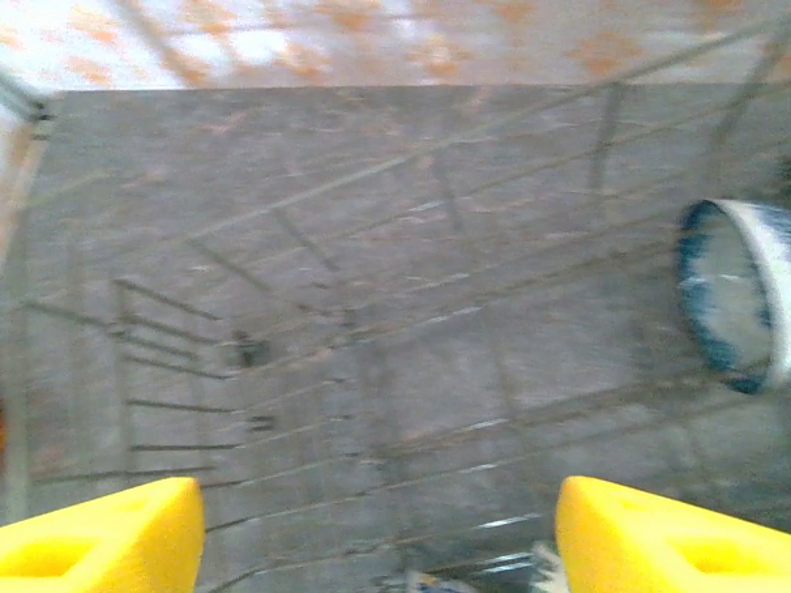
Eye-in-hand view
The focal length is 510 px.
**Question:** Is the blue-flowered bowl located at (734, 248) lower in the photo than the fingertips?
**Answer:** no

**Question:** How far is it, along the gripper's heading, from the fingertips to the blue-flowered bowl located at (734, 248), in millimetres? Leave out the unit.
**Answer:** 246

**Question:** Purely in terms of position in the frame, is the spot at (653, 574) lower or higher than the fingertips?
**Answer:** lower

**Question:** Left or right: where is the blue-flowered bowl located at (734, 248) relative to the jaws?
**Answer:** right

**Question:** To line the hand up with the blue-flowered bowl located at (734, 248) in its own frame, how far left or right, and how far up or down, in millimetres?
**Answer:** 232 to the right / 37 down

